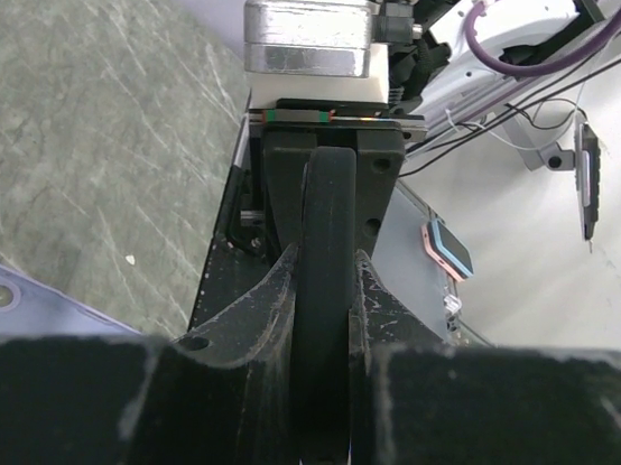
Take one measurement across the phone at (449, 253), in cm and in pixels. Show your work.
Actual size ≈ 15.0 cm
Opposite edges: (424, 225), (470, 276)
Size in pixels = sqrt((470 - 424)^2 + (276 - 225)^2) = 69 px
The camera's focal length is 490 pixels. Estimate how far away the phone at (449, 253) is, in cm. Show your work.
Distance from the camera = focal length * actual size / size in pixels = 490 * 15.0 / 69 = 106.5 cm
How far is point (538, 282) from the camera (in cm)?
148.5
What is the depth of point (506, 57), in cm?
47.9
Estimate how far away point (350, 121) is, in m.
0.209
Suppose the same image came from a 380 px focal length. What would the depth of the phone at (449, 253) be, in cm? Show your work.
Distance from the camera = focal length * actual size / size in pixels = 380 * 15.0 / 69 = 82.6 cm
